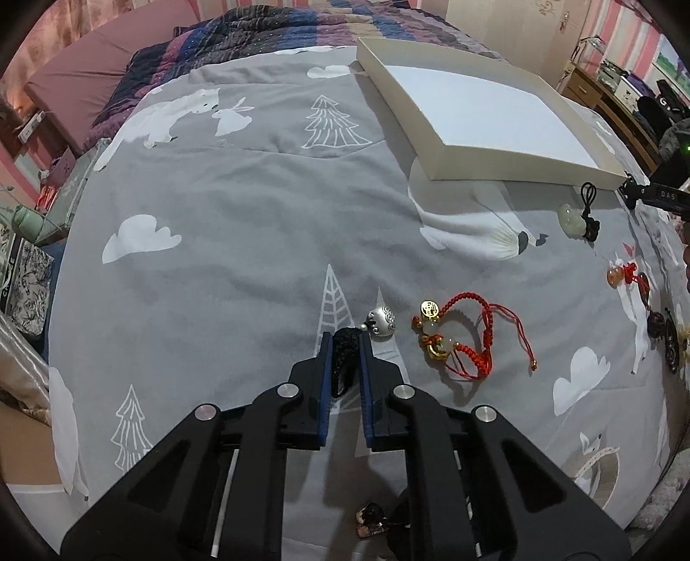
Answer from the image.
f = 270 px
Looking from the camera, how much further away is the point at [520, 223] than the point at [415, 281]?
a. 1.2 cm
b. 2.2 cm
b
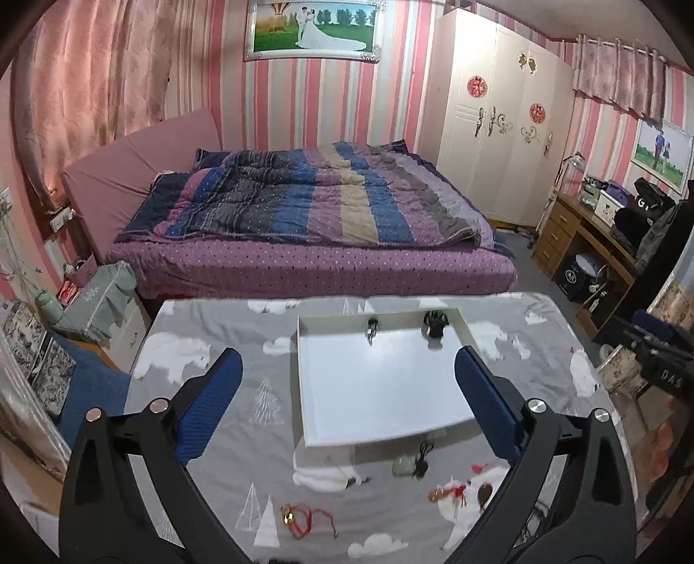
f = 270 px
Looking from the camera, how much further away is the point at [245, 267] than the point at [290, 372]?
a. 7.6 cm
b. 15.7 cm
c. 67.0 cm
d. 32.4 cm
c
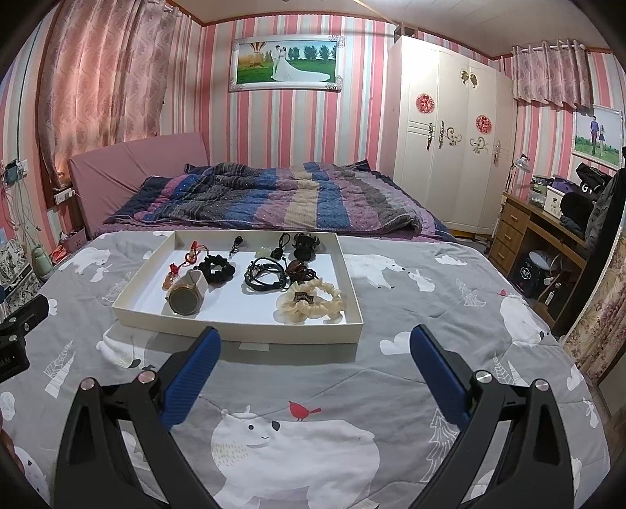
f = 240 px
Looking from the camera, how much further away is the point at [281, 317] than the point at [329, 387]?
a. 8.4 cm
b. 14.1 cm
c. 23.7 cm
a
